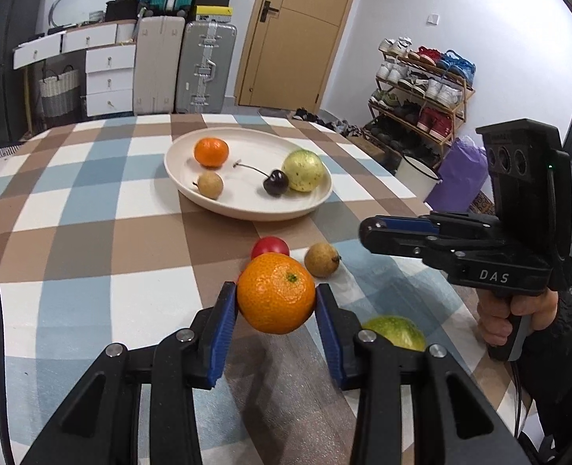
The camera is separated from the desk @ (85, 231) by 6.3 inches.
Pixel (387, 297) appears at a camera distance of 8.2 inches.
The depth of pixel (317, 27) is 62.8 inches.
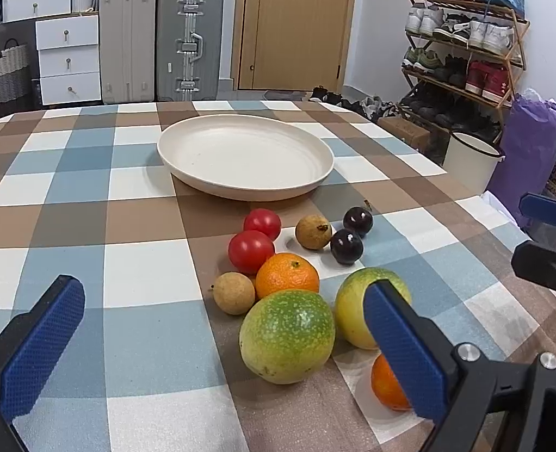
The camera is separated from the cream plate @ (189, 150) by 14.6 inches.
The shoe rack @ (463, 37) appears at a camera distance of 45.2 inches.
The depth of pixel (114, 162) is 13.3 inches.
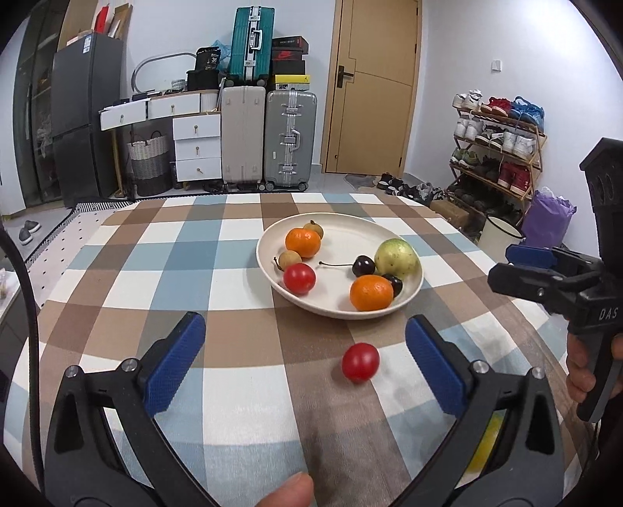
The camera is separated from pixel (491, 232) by 36.1 inches.
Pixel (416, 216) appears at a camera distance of 18.0 inches.
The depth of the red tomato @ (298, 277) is 9.0 inches.
